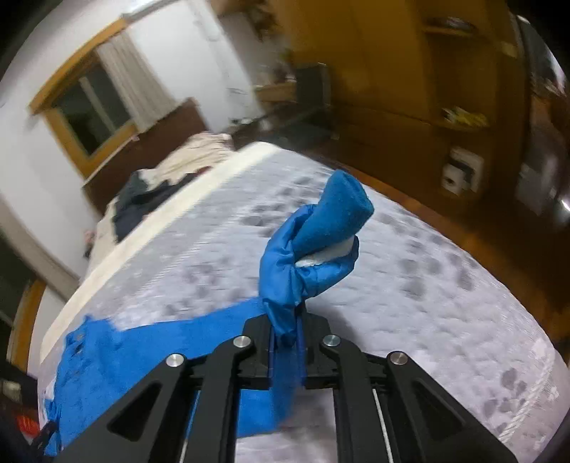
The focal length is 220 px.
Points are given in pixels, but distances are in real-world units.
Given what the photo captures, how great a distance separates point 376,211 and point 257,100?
8.794ft

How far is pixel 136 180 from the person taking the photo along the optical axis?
1.886m

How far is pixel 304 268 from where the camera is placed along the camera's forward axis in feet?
0.337

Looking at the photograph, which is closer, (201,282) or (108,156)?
(201,282)

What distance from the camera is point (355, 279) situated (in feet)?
0.727

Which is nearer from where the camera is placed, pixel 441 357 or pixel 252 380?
pixel 252 380

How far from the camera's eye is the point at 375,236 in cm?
24.5

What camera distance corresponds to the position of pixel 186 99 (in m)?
1.965

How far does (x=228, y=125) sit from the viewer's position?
2392 millimetres

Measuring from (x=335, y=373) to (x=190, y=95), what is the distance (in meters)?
2.863

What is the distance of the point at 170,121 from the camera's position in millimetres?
1990

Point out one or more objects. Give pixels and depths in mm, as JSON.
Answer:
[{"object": "sleeve cuff", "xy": [314, 242], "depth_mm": 98}]

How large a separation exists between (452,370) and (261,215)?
328mm

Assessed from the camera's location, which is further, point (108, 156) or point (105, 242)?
point (108, 156)

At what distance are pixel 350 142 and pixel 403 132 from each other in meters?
0.493

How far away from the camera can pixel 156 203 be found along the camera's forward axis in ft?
2.510

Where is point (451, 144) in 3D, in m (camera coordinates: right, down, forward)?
(0.813, -0.484, 0.761)

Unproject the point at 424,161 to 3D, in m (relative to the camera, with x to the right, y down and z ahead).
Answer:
(0.764, -0.448, 0.972)
